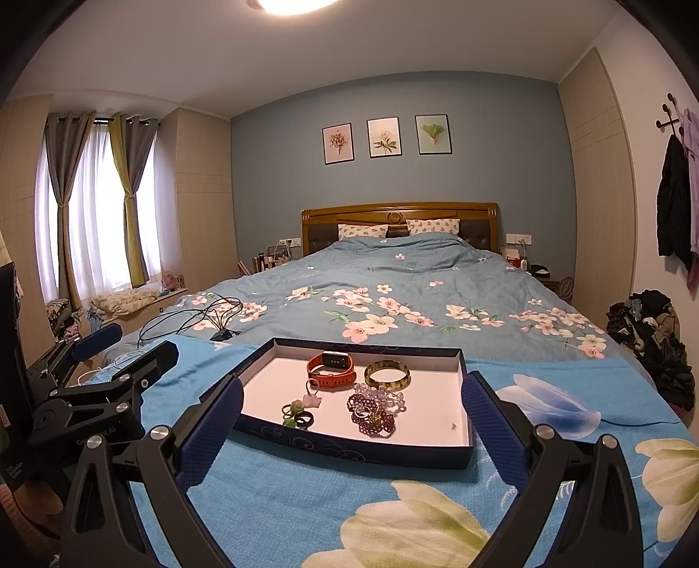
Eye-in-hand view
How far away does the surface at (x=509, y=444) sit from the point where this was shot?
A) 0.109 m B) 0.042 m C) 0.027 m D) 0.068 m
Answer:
D
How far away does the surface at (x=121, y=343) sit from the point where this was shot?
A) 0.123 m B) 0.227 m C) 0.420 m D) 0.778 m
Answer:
D
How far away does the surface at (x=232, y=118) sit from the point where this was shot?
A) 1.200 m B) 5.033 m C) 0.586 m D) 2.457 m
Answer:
D
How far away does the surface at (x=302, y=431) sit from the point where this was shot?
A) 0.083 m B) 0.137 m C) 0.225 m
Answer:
C
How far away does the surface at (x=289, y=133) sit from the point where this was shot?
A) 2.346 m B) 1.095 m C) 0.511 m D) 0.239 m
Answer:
A
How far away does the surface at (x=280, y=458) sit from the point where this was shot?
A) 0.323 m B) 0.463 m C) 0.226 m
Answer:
C
